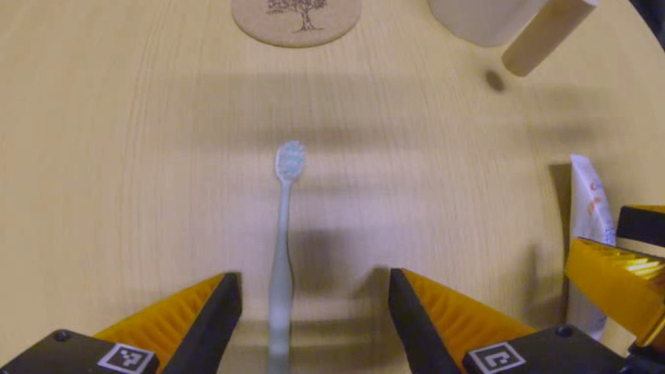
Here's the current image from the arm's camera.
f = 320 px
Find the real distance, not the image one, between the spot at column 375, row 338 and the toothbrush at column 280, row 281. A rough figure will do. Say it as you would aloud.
Seven centimetres.
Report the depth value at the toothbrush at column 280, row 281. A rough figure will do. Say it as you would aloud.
Sixteen centimetres.
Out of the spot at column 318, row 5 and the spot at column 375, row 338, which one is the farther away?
The spot at column 318, row 5.
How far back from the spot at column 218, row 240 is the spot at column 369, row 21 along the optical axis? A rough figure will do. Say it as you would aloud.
Three centimetres.
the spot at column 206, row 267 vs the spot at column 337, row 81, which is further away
The spot at column 337, row 81.
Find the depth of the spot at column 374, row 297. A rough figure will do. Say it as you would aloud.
Seventeen centimetres.
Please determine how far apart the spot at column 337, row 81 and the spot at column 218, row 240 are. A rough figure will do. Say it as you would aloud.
Thirteen centimetres.
